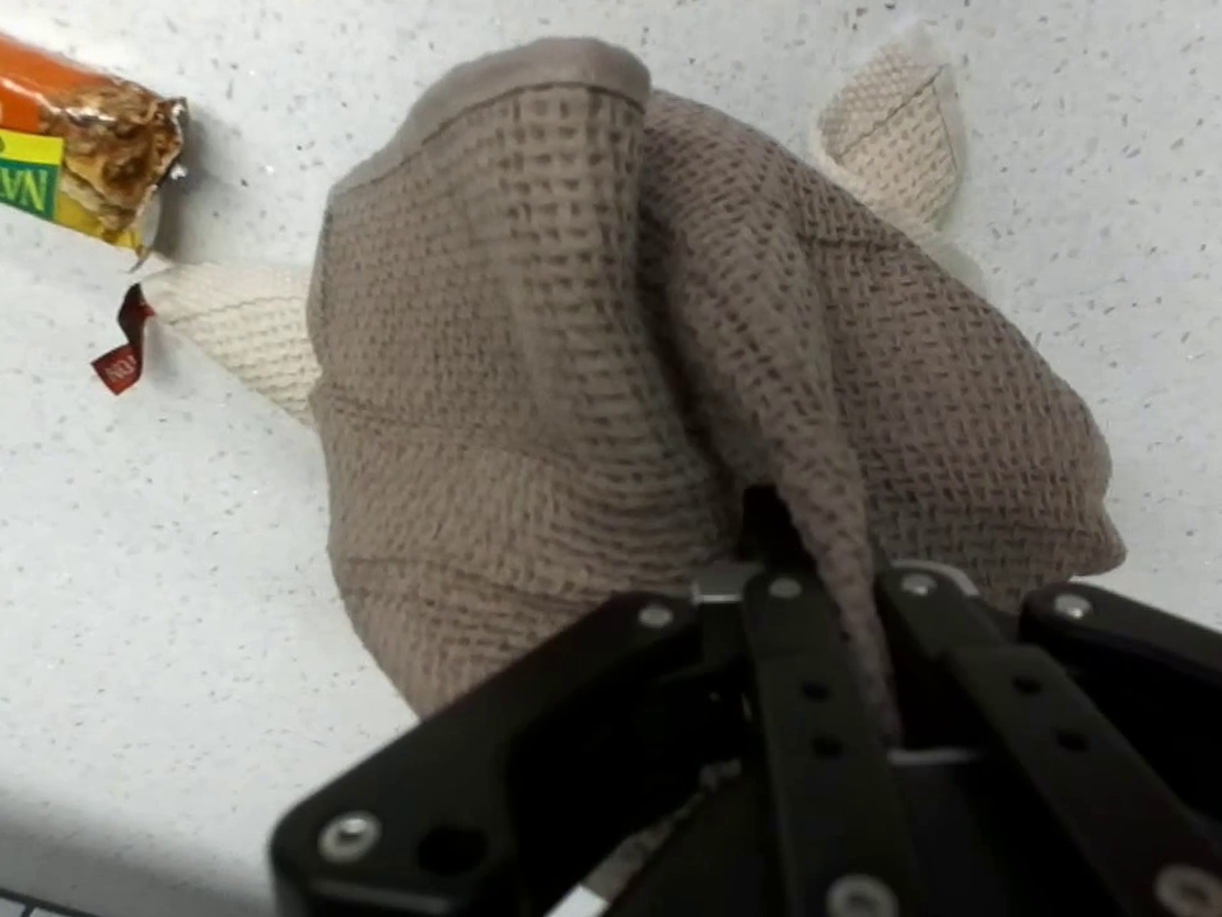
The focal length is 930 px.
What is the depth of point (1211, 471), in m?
0.339
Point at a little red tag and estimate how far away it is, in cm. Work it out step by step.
Pixel: (130, 354)
Opposite edges: (108, 387), (148, 304)
Apparent span = √((148 - 108)² + (387 - 304)²) = 92 px
Actual span ≈ 2.9 cm
Distance from the camera = focal length · actual span / apparent span = 930 · 2.9 / 92 = 29.3 cm
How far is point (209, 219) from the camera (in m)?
0.288
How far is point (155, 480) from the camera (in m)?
0.335
